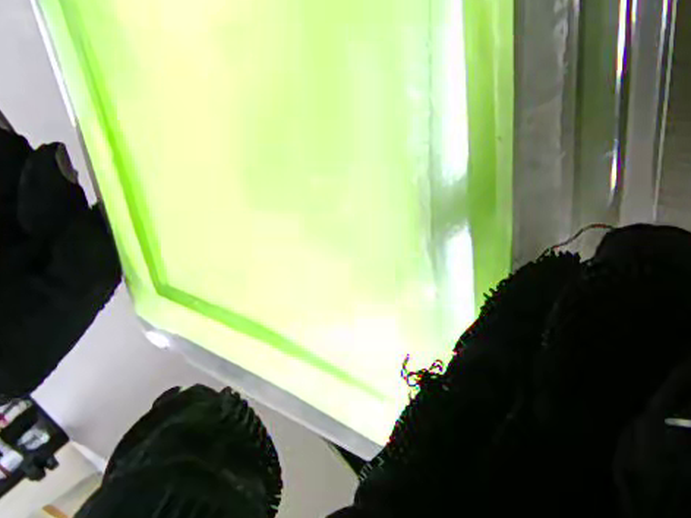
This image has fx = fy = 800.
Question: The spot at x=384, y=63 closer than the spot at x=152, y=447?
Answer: no

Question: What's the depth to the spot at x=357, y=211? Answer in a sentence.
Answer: The spot at x=357, y=211 sits 168 mm from the camera.

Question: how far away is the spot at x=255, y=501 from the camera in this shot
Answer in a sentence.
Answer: The spot at x=255, y=501 lies at roughly 113 mm from the camera.

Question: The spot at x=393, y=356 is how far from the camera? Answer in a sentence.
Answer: Looking through the camera, the spot at x=393, y=356 is about 182 mm away.

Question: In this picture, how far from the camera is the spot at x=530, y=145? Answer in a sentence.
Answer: The camera sees the spot at x=530, y=145 at a depth of 143 mm.

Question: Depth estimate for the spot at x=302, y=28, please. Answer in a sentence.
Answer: Seen from the camera, the spot at x=302, y=28 lies at a depth of 154 mm.

